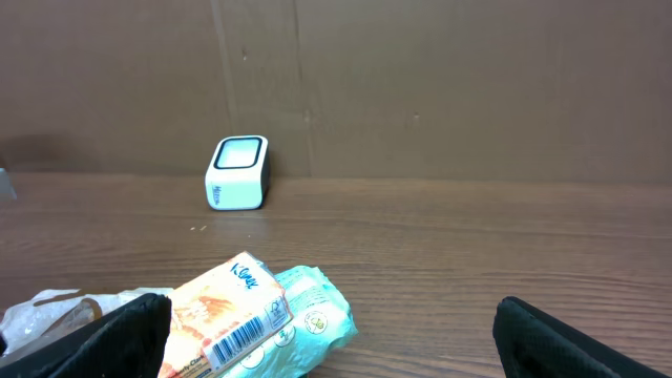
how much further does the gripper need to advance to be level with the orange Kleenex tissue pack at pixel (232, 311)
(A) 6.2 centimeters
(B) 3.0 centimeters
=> A
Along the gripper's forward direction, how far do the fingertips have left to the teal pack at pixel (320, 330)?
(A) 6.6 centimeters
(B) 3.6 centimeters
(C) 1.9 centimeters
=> A
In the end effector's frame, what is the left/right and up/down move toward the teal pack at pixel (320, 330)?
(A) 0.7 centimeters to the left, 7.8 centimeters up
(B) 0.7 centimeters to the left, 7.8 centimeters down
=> B
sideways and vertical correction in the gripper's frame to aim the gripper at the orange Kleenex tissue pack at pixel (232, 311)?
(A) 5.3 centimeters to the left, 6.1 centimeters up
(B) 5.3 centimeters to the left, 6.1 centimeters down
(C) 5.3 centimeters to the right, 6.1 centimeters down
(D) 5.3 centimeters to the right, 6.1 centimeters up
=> B
